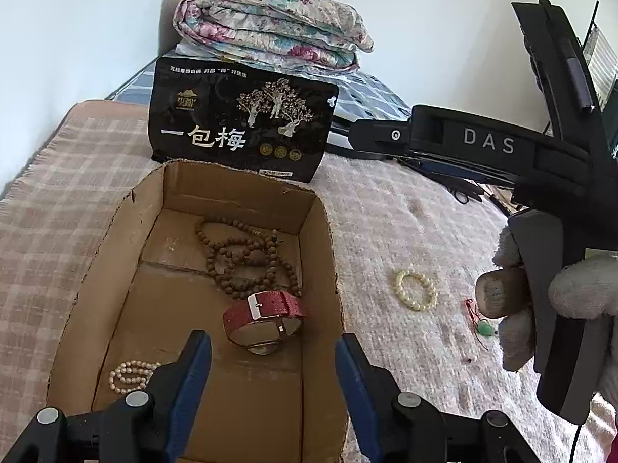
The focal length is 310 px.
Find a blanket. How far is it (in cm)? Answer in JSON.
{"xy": [271, 26], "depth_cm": 89.3}
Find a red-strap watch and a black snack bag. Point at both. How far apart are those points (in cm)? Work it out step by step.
Red-strap watch: at (257, 323), depth ≈ 20.9 cm
Black snack bag: at (225, 113), depth ≈ 36.4 cm
Gap across the image ≈ 23.5 cm
Depth gap = 36.4 − 20.9 = 15.5 cm
Total distance = √(gap across the image² + depth gap²) = √(23.5² + 15.5²) = 28.2 cm
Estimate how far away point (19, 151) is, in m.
0.319
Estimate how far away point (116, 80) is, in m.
0.619
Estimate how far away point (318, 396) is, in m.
0.204
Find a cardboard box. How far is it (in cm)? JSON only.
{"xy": [271, 417], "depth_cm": 20.8}
